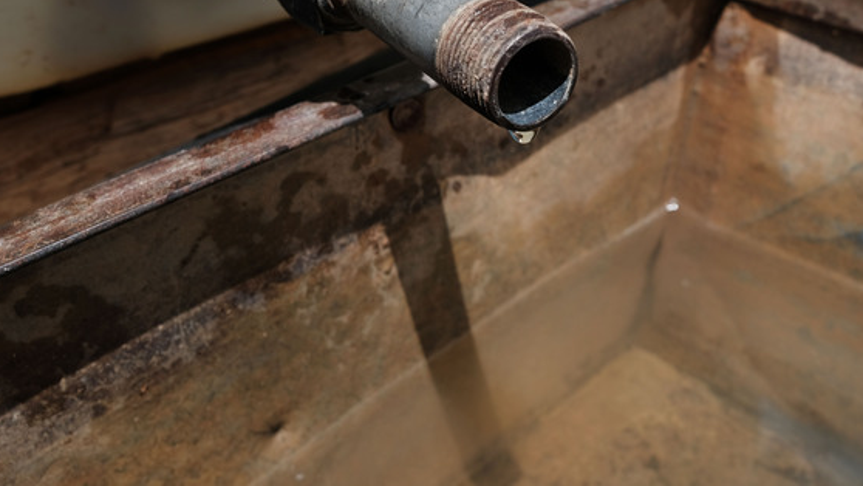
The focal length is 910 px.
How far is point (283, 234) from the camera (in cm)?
39.2
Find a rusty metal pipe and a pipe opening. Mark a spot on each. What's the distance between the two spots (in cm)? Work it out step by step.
Rusty metal pipe: pixel (418, 5), depth: about 28.8 cm
Pipe opening: pixel (537, 82), depth: about 29.4 cm
Offset across the image: about 4.5 cm
Depth offset = 29.4 - 28.8 = 0.6 cm
Straight-line distance = sqrt(offset across the image^2 + depth offset^2) = sqrt(4.5^2 + 0.6^2) = 4.5 cm
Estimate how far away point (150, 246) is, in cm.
34.8
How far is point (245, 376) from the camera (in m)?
0.407
